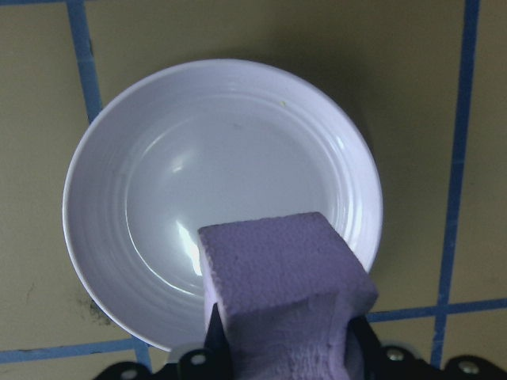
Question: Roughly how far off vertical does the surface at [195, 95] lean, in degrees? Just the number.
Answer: 60

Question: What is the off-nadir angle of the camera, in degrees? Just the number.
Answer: 18

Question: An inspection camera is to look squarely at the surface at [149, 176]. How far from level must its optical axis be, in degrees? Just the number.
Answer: 82

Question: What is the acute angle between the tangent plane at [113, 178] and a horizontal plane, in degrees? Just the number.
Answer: 31

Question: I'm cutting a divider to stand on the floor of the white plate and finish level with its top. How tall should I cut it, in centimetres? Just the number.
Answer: 2.3

